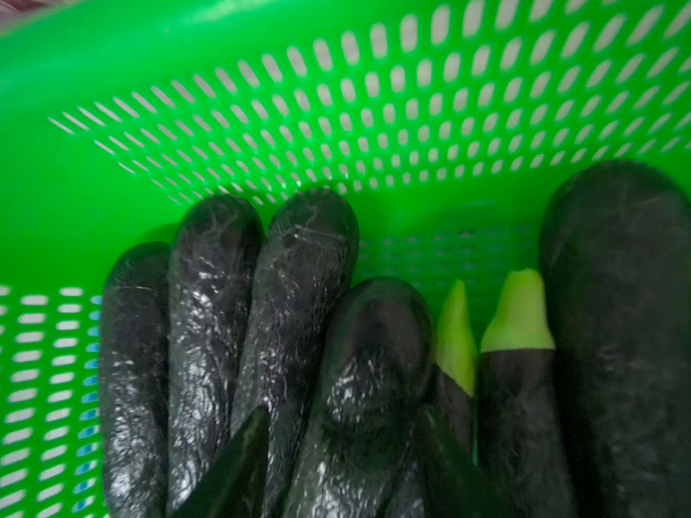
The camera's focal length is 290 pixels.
Report fingertip-to-dark eggplant seen at (619, 225) range.
Options: 0.104 m | 0.183 m | 0.323 m
-> 0.104 m
Specify the displacement of the fingertips to the green basket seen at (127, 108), resolved along the gripper's left-right, up-down and forward-back axes.
Options: 0.069 m to the left, 0.086 m down and 0.039 m forward | 0.069 m to the right, 0.086 m up and 0.039 m forward | 0.069 m to the left, 0.086 m up and 0.039 m forward | 0.069 m to the right, 0.086 m down and 0.039 m forward
-> 0.069 m to the left, 0.086 m up and 0.039 m forward
